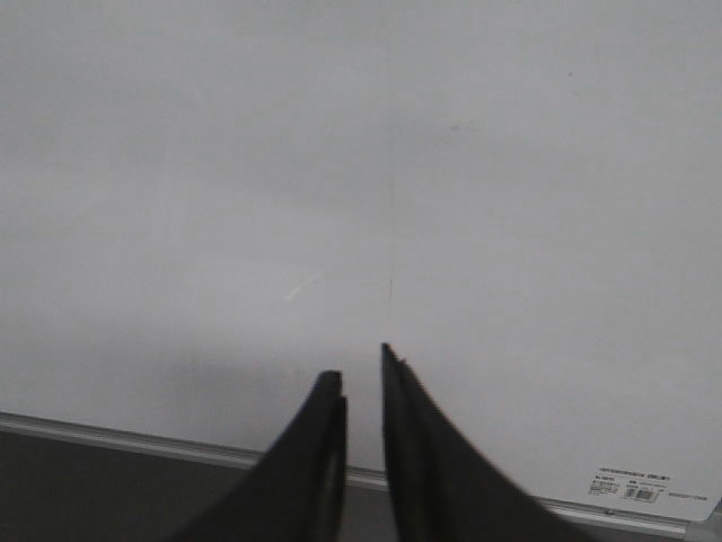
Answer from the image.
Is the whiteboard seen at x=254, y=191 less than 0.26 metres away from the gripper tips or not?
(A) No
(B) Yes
B

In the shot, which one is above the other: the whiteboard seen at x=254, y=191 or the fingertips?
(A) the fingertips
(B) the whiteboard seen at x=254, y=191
B

